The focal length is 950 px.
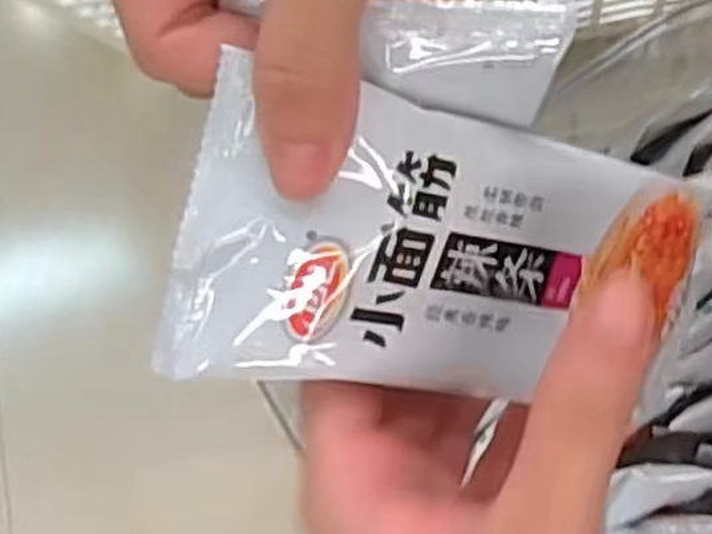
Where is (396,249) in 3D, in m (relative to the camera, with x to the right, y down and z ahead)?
(0.009, -0.004, 0.208)

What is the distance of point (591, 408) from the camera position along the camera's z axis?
0.600ft

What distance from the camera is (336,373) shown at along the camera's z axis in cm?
21.7

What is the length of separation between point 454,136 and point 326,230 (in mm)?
35

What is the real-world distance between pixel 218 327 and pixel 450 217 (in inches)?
2.21

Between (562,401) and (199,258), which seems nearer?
(562,401)

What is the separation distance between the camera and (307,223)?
20.3 centimetres

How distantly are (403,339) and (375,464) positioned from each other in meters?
0.029

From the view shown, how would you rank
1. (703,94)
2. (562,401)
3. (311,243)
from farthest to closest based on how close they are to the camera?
(703,94) → (311,243) → (562,401)

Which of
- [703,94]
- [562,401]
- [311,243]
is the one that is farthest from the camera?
[703,94]

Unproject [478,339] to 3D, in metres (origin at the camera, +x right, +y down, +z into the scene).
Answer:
(0.029, 0.017, 0.224)

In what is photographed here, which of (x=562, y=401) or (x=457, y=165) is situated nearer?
(x=562, y=401)

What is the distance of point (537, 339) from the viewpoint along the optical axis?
228 mm

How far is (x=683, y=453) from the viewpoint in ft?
1.443

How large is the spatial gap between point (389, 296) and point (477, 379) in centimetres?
3.4

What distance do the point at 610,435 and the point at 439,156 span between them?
0.068 metres

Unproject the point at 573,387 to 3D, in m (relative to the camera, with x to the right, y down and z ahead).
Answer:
(0.042, 0.023, 0.184)

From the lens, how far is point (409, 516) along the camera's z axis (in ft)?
0.663

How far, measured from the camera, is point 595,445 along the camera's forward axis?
0.596 ft

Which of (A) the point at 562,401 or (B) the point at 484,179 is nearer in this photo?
(A) the point at 562,401

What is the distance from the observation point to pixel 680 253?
0.768ft

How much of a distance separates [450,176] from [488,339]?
43mm

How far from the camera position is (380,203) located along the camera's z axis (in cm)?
20.3
